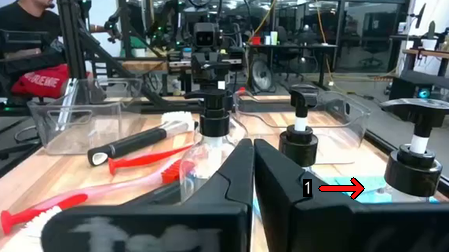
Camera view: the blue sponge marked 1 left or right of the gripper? right
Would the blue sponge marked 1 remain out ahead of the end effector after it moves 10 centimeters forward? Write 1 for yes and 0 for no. 1
